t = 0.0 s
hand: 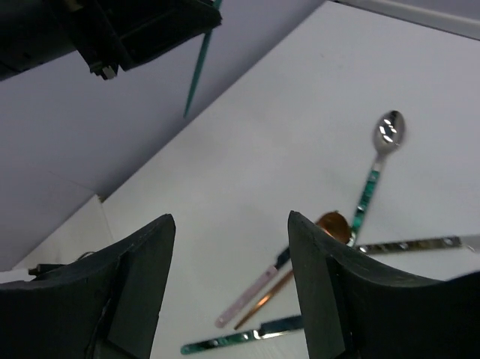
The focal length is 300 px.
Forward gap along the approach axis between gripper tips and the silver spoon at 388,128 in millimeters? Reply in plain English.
Something like 242 millimetres.
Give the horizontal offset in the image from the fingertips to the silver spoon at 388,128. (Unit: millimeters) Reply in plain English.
Best guess: 215 millimetres right.
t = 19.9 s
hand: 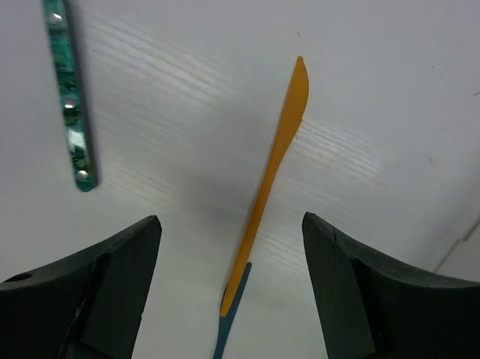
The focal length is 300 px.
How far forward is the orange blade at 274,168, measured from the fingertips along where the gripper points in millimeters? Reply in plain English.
About 57 millimetres, forward only.
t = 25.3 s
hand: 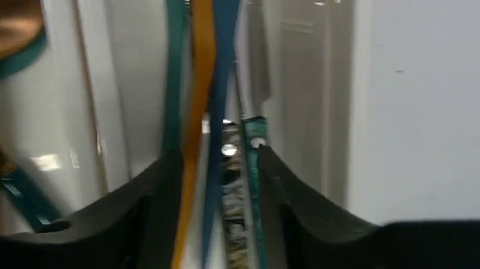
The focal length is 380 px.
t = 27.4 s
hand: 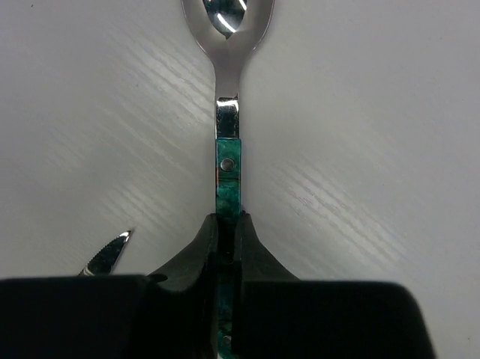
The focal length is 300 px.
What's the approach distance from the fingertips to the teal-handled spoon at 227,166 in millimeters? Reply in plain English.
13 millimetres in the pointing direction.
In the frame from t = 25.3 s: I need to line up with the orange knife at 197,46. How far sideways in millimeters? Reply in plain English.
I'd say 9 millimetres left.
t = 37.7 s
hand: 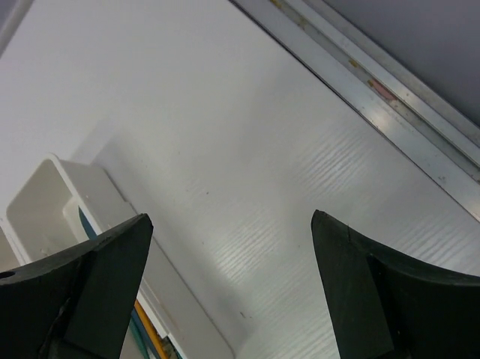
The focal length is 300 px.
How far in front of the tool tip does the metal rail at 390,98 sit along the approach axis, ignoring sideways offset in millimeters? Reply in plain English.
119 millimetres more.
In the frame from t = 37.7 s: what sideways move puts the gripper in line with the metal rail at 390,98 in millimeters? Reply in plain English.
It's 124 millimetres right.
